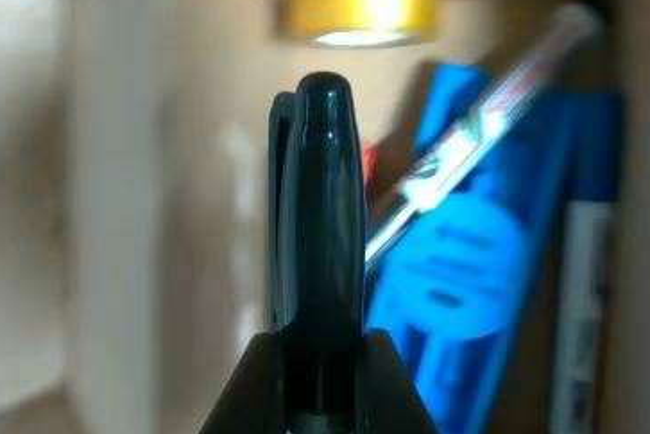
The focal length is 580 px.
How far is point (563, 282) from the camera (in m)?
0.21
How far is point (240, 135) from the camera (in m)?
0.22
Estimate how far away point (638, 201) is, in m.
0.18
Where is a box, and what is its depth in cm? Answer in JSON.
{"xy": [133, 61], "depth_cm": 18.4}
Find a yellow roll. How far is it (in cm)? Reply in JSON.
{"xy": [360, 8], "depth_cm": 19.7}
